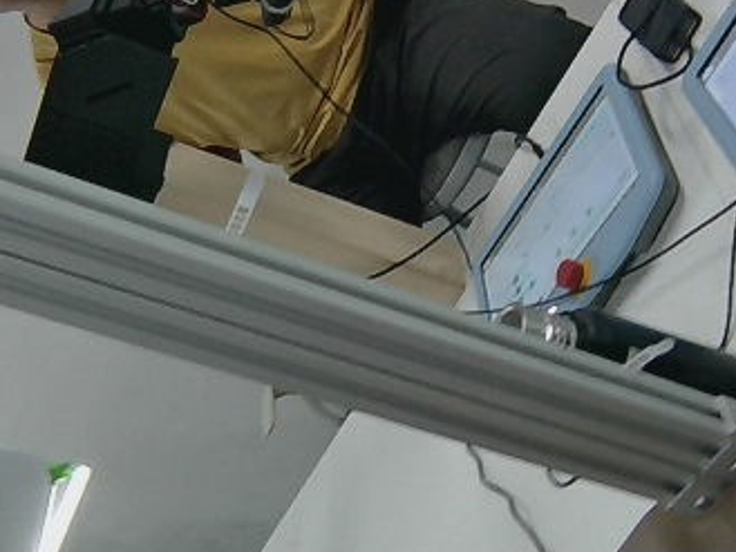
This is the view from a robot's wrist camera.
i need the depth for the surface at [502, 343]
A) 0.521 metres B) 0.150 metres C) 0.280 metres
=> A
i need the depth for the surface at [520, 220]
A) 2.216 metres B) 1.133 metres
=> B
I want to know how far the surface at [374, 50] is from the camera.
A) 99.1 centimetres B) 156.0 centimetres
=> B
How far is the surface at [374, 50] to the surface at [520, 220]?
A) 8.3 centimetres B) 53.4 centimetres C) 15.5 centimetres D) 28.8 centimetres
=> B
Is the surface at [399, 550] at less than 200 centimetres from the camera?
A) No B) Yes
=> B
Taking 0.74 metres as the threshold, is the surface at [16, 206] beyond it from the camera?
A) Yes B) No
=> B
